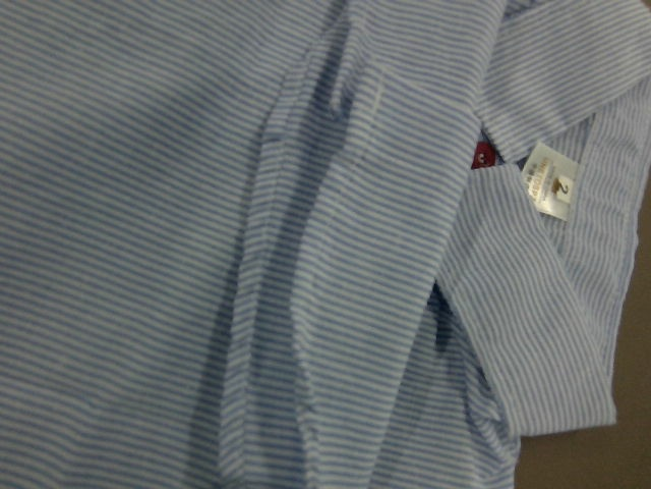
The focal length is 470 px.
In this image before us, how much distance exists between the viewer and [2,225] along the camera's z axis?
13.3 cm

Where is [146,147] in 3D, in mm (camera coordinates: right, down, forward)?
(-55, -29, 145)

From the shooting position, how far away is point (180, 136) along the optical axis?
0.148 m

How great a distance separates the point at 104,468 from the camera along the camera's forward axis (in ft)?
0.436

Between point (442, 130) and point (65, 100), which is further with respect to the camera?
point (442, 130)

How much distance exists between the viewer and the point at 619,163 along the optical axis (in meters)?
0.196

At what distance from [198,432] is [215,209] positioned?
0.068 metres

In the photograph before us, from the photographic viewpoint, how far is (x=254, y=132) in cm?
15.5

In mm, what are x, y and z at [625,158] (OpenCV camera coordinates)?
(125, -35, 197)

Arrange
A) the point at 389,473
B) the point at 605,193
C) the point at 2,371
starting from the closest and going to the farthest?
the point at 2,371
the point at 389,473
the point at 605,193

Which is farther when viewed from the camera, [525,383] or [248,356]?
[525,383]

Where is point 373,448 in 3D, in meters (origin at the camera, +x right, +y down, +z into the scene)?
(0.015, 0.066, 0.151)

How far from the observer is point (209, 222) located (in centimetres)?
14.8

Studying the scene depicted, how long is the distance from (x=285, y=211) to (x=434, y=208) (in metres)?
0.051

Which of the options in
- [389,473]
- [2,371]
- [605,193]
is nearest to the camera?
[2,371]

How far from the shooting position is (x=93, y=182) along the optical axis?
140 mm

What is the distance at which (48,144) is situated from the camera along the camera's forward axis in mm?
138

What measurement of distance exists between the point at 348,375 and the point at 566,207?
0.112 meters

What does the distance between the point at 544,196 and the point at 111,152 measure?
15.7 centimetres

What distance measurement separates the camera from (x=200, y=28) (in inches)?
6.02

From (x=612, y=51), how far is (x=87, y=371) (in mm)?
227

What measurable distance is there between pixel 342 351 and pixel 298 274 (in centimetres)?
2.8
